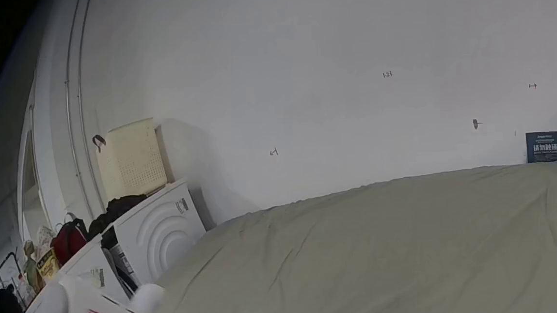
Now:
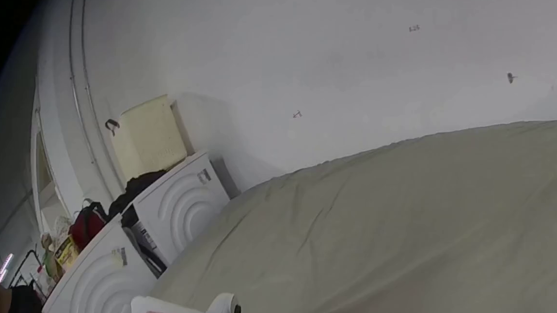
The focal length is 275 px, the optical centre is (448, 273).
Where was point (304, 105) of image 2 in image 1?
[281, 144]
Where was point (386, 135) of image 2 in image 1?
[357, 177]
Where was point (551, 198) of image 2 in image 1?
[500, 244]
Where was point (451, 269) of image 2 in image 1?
[402, 311]
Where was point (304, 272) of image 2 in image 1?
[273, 309]
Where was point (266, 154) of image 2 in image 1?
[242, 189]
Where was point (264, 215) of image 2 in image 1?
[238, 251]
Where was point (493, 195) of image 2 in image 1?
[447, 242]
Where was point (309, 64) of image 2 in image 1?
[288, 103]
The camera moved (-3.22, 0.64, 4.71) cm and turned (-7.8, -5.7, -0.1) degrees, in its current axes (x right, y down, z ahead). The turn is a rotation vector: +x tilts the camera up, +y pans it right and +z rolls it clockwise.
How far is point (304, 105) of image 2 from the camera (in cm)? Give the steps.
In image 1: (281, 144)
Lens distortion: too large to triangulate
Depth by eye ≈ 102.4 cm
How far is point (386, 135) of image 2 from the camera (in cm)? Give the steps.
In image 1: (357, 177)
Lens distortion: too large to triangulate
Depth by eye ≈ 112.8 cm
